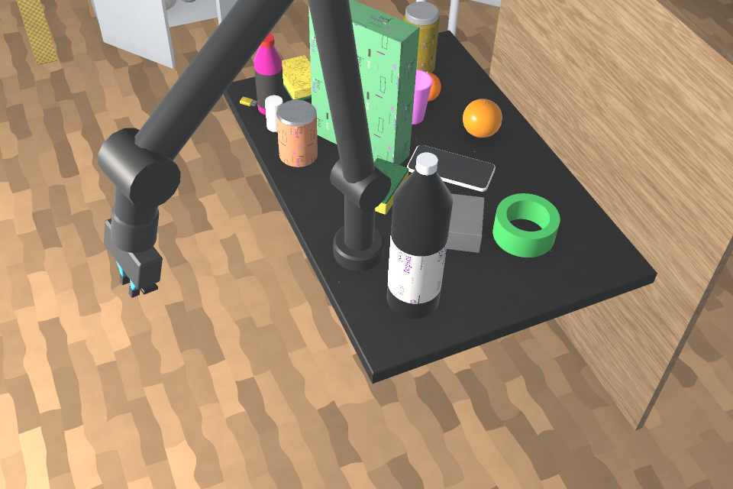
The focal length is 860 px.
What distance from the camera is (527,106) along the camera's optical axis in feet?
6.61

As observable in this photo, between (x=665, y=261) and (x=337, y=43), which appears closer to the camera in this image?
(x=337, y=43)

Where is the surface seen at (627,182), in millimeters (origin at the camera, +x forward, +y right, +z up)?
(1734, 523, 123)

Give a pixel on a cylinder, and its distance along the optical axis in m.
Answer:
[270, 111], 1.682 m

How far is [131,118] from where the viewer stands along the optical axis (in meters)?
2.67

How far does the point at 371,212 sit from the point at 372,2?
1.92m

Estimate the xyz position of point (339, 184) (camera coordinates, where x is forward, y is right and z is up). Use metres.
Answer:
(1.368, -0.043, 0.095)

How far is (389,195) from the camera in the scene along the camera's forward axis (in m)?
1.56

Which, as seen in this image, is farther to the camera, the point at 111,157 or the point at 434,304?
the point at 434,304

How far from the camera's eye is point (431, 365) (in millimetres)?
2088

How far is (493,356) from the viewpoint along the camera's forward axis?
2110 mm

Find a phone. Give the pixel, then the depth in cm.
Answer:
[458, 168], 164.8 cm

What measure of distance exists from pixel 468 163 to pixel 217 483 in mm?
874

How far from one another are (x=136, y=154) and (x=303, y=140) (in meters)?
0.64

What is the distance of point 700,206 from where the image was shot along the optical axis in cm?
154.7

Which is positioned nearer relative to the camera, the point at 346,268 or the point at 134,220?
the point at 134,220

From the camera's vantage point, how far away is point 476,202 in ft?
5.04

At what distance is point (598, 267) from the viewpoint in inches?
59.08

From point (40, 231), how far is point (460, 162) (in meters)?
1.28
